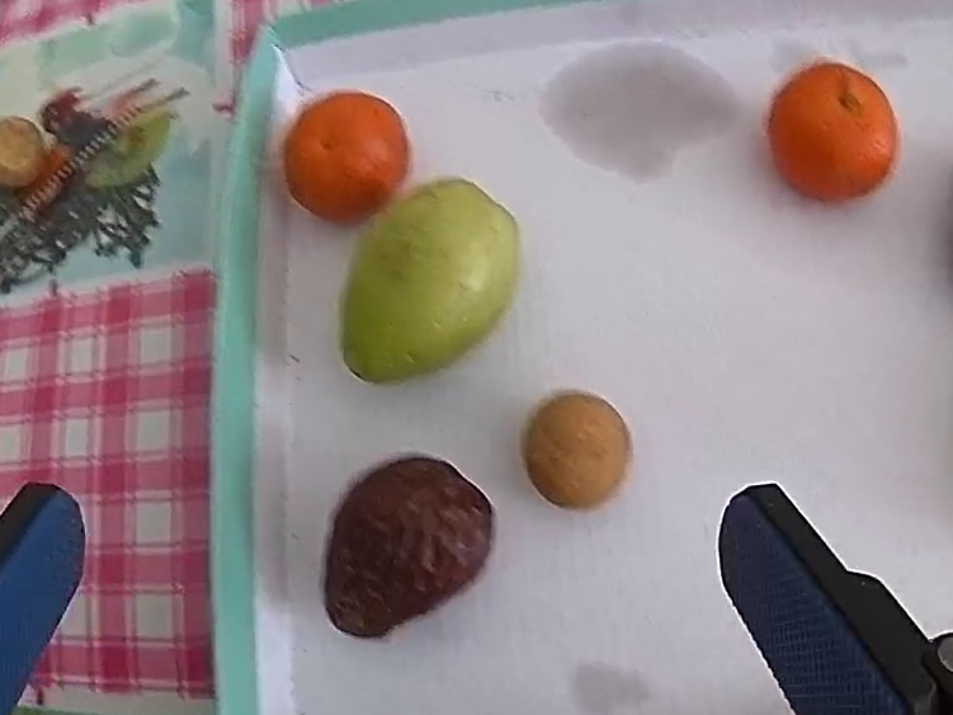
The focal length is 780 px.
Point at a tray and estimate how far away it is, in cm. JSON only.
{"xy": [586, 708], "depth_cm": 15.6}
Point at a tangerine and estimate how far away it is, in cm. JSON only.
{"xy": [833, 135], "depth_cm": 17.8}
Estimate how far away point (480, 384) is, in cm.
19.6
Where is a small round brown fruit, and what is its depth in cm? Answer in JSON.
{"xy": [579, 443], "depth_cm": 16.3}
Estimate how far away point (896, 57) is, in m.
0.216
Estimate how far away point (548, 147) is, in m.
0.224
